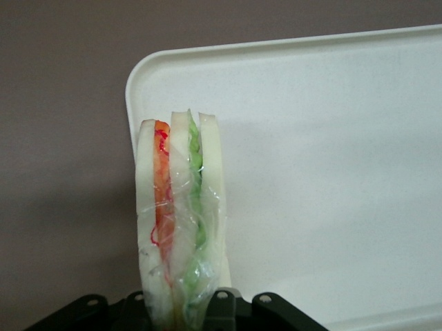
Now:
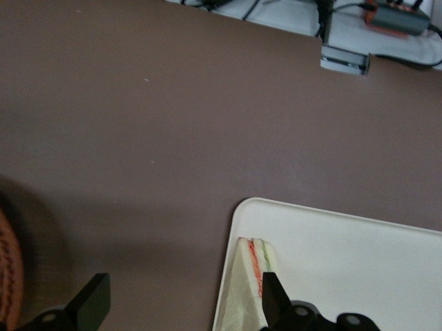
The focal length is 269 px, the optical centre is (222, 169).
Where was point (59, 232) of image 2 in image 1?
out of view
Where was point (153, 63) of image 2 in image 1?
out of view
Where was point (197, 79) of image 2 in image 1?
out of view
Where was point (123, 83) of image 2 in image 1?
out of view
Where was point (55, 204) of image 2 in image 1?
out of view
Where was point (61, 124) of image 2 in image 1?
out of view
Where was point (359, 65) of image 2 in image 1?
out of view
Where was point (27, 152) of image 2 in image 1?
out of view
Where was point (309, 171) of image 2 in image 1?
out of view
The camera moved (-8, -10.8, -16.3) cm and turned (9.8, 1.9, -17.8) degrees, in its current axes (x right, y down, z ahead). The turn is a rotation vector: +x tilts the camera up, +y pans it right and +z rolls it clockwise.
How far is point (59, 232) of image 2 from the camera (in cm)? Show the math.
Match in image 1: out of view, so can't triangulate
Depth by eye ≈ 35.4 cm
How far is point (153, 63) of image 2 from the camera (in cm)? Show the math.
Match in image 1: out of view, so can't triangulate
Depth by eye ≈ 40.2 cm
